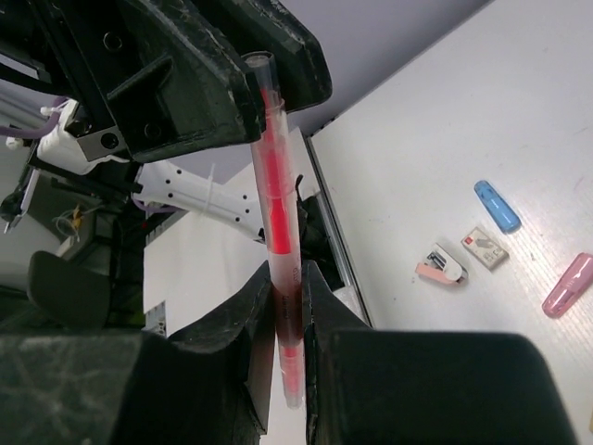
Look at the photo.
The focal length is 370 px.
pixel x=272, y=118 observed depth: 8 centimetres
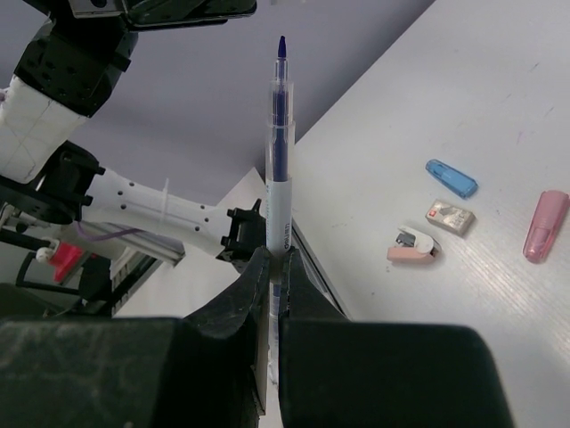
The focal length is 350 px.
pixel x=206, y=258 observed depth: 79 centimetres
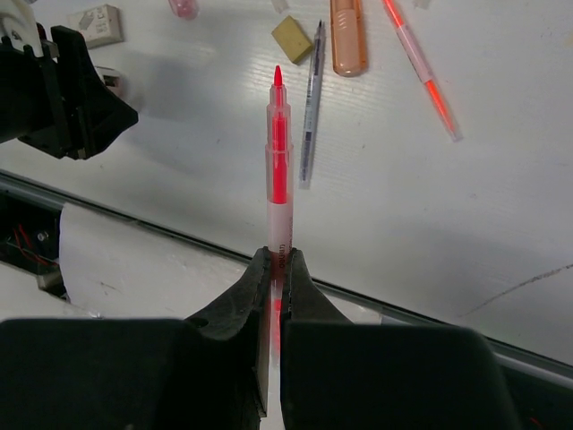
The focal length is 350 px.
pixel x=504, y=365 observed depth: 31 centimetres
